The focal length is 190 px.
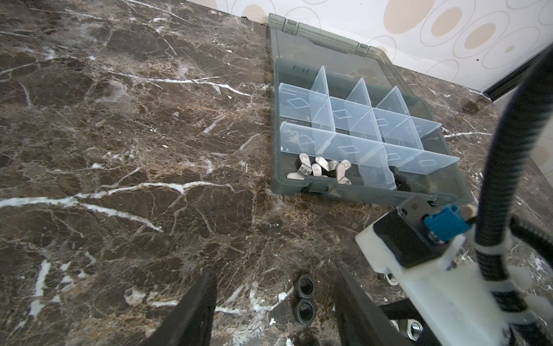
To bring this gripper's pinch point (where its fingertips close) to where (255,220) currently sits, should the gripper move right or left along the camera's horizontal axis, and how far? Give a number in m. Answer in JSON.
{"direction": "left", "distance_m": 0.022}

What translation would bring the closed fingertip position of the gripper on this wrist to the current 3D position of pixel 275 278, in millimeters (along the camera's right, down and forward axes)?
(1, 58, 115)

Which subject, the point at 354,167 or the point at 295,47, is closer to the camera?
the point at 354,167

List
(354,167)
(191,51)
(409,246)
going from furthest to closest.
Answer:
1. (191,51)
2. (354,167)
3. (409,246)

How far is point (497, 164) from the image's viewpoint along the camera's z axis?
7.5 cm

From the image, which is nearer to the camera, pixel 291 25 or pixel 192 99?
pixel 192 99

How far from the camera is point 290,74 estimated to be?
0.32 m

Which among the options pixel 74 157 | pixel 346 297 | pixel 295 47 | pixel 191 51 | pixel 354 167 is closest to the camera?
pixel 346 297

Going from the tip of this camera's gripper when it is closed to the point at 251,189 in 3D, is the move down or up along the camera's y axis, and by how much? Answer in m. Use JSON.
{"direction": "up", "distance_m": 0.030}

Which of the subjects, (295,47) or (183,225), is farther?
(295,47)

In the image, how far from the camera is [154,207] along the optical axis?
20.8cm

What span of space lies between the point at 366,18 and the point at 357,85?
0.25m

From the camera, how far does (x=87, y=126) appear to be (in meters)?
0.23

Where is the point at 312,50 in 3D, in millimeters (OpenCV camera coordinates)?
(85, -249, 425)

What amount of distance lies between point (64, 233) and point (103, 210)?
3.2 cm

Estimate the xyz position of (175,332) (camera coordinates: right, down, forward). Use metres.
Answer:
(-0.031, 0.047, 0.061)

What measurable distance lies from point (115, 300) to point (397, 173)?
1.198 feet

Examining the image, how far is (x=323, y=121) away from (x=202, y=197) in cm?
19.0

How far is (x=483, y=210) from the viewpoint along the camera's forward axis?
8.5 cm

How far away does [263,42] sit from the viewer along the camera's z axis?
1.282 ft

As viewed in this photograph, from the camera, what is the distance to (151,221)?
0.663 ft

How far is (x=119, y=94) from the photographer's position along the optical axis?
25.4 cm

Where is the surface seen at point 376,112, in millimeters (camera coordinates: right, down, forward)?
(159, -86, 301)

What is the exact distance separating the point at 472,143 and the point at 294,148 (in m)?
0.46

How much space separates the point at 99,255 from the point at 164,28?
33.8 cm

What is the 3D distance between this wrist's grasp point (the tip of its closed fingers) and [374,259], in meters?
0.08

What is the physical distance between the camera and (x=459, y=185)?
295mm
